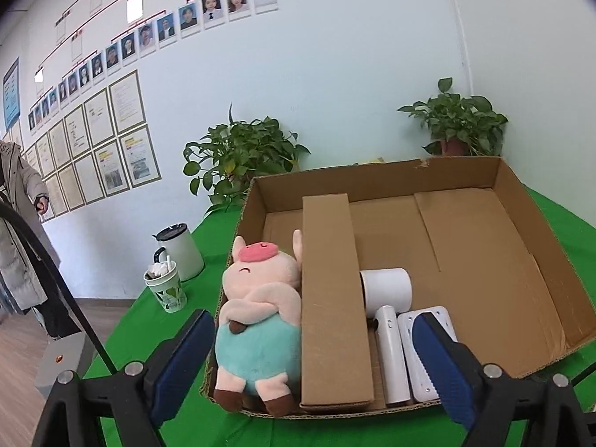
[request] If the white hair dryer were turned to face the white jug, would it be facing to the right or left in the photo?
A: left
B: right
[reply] A
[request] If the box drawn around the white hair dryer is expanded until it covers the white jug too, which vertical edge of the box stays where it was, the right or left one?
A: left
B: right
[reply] B
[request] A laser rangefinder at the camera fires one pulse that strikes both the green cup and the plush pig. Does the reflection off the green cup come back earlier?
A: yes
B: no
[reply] B
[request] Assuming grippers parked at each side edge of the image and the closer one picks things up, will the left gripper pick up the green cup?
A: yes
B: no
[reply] A
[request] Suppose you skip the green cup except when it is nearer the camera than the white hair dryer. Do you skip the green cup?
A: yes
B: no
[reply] A
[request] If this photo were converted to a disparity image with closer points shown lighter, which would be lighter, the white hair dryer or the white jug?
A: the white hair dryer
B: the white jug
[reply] A
